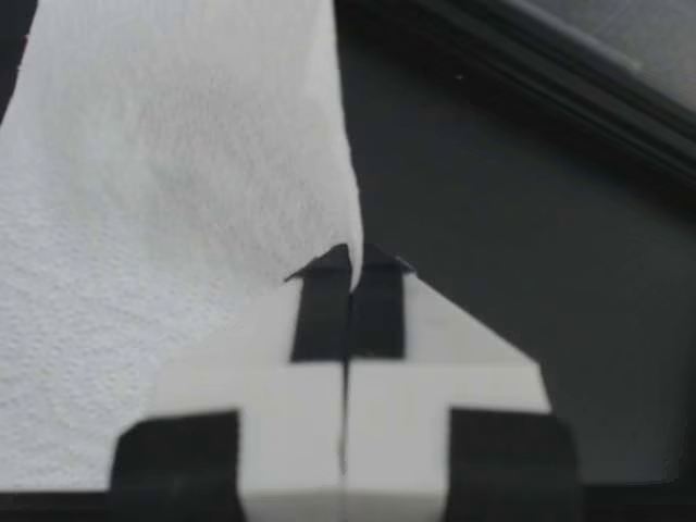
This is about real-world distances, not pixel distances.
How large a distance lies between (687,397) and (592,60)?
0.14 m

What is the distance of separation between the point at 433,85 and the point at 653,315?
0.13 meters

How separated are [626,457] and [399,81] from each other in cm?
17.1

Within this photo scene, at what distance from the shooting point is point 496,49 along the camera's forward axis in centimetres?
28.4

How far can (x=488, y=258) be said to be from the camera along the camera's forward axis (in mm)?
269

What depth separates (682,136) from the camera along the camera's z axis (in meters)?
0.30

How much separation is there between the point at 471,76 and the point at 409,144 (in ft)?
0.14

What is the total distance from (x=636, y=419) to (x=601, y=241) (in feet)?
0.24

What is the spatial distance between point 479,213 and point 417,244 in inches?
1.24

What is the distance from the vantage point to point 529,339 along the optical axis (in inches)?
10.40

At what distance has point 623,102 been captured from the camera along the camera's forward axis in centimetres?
29.7

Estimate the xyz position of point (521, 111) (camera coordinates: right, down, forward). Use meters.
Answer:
(0.075, -0.068, 0.293)

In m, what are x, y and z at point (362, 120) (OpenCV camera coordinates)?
(0.007, -0.059, 0.269)

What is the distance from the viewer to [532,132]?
292mm

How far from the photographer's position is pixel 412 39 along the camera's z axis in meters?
0.28

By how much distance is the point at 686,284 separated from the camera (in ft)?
0.97

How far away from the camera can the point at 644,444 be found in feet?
0.87

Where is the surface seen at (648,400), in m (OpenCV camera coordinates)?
(0.120, 0.051, 0.273)
